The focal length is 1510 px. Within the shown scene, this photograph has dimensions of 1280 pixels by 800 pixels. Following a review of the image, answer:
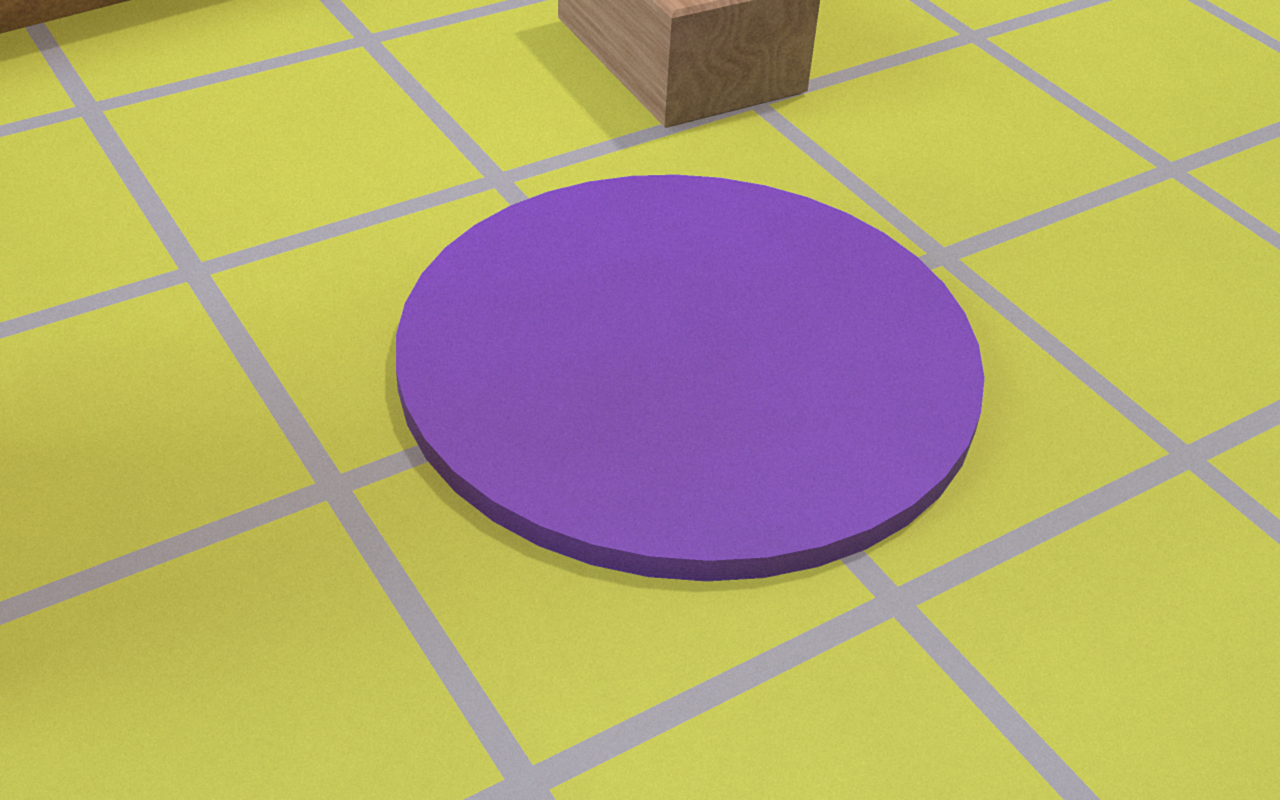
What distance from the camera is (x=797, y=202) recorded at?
248mm

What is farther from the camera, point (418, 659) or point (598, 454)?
point (598, 454)

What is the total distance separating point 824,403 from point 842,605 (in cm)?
3.3

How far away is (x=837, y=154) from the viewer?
0.266 m

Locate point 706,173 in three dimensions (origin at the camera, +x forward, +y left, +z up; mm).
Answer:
(260, -11, 39)

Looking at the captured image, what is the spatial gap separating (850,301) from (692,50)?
60 millimetres

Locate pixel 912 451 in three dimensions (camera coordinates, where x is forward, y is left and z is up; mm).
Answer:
(206, -37, -7)

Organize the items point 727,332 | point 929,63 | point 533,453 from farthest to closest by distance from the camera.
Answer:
point 929,63 > point 727,332 > point 533,453

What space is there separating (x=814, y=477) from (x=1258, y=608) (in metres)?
0.059

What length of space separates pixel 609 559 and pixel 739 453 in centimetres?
2.5

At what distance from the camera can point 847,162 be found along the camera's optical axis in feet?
0.868

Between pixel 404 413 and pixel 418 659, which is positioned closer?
pixel 418 659

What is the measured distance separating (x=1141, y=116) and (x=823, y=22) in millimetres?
64

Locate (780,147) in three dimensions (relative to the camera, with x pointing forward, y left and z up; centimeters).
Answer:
(26.7, -2.5, 4.5)

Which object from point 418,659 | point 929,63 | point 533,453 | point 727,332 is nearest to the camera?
point 418,659

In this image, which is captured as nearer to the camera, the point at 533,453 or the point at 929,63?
the point at 533,453

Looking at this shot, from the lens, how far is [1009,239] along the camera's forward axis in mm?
250

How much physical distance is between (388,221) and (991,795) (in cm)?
13.2

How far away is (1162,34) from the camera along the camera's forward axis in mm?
304

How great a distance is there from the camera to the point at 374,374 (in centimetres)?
21.8

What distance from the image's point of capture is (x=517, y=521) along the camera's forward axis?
19.5cm

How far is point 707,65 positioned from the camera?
0.264m

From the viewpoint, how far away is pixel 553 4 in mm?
302
